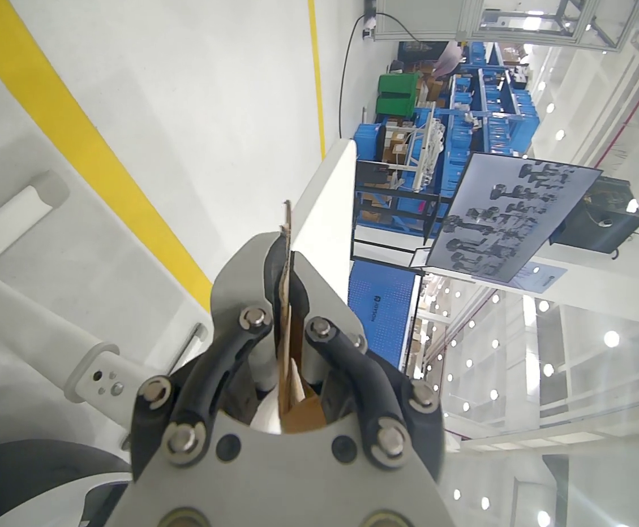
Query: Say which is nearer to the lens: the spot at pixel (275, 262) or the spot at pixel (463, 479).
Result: spot at pixel (275, 262)
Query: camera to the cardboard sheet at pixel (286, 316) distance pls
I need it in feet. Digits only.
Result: 0.4
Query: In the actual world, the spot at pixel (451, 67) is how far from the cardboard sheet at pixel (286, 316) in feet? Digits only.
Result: 18.7
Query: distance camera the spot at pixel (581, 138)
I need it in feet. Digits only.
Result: 17.3
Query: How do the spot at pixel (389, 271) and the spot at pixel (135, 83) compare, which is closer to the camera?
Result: spot at pixel (135, 83)
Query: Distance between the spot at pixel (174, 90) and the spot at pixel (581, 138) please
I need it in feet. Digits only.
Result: 24.2
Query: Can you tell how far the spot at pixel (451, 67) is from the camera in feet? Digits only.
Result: 14.3
